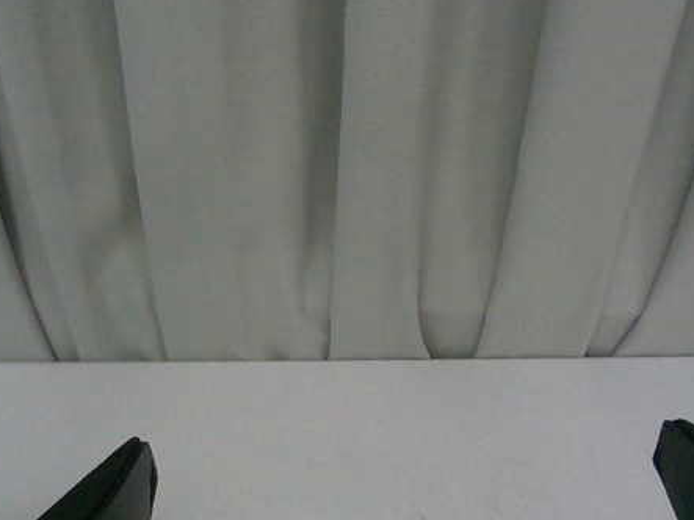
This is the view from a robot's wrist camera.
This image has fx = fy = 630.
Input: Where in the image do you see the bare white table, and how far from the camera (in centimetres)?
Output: x=343, y=453, 46 centimetres
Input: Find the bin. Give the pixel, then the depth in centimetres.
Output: Not visible
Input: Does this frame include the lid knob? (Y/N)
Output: N
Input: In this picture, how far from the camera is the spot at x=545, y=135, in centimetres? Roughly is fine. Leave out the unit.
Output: 43
